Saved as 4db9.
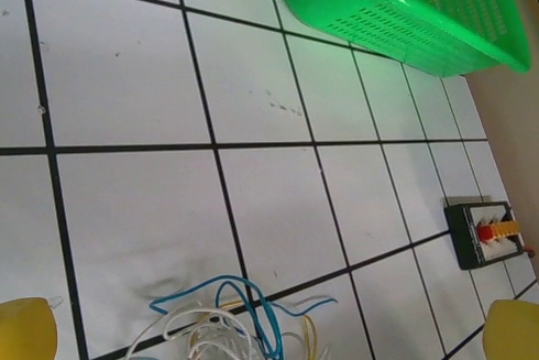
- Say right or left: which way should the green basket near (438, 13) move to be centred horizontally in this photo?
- left
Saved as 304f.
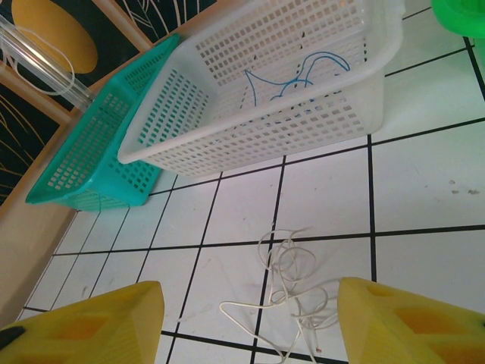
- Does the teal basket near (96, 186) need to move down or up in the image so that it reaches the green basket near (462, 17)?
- up
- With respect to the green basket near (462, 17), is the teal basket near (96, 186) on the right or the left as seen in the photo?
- left
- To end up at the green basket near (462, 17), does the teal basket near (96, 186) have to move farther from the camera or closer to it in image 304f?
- closer
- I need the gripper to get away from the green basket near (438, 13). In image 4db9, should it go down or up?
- down
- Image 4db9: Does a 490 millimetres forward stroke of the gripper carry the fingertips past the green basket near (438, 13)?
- yep
